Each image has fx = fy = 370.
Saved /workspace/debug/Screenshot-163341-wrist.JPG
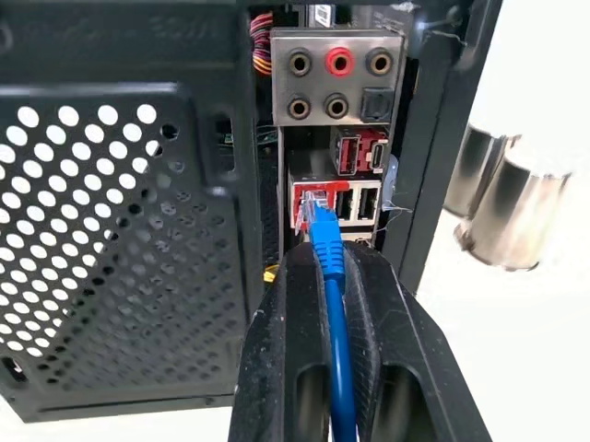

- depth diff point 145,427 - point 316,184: 6.3 cm.
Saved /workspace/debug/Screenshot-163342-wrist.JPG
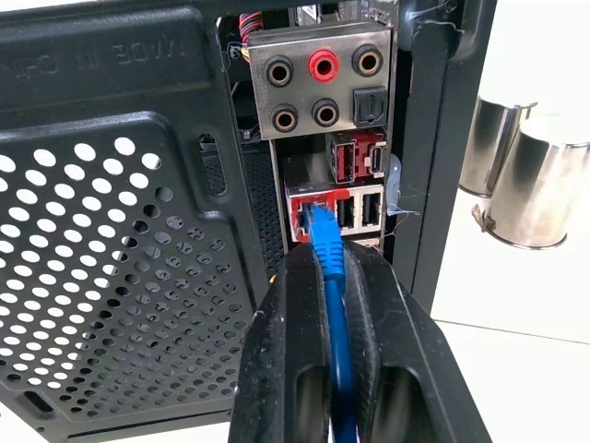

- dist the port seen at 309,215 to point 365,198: 1.9 cm.
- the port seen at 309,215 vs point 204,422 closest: The port seen at 309,215.
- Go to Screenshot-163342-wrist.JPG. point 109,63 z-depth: 8.5 cm.
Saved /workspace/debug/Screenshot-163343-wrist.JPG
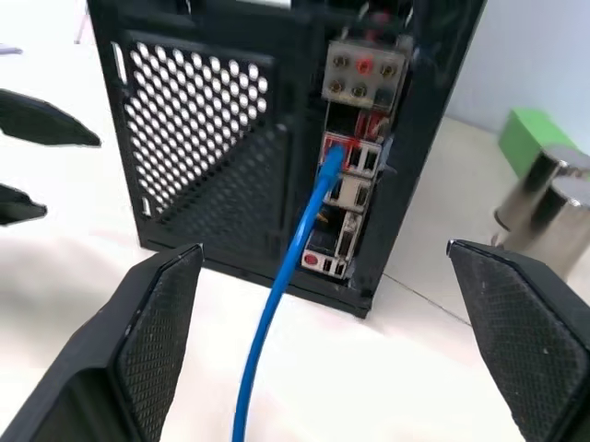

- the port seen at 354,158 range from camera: 19.6 cm.
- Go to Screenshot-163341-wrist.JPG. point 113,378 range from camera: 17.2 cm.
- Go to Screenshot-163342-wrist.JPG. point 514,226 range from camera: 28.0 cm.
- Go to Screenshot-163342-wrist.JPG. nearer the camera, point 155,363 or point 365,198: Point 365,198.
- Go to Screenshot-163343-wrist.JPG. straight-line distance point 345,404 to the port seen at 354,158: 14.7 cm.
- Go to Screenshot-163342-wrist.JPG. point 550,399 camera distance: 18.5 cm.
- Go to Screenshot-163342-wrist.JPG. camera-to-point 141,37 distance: 8.3 cm.
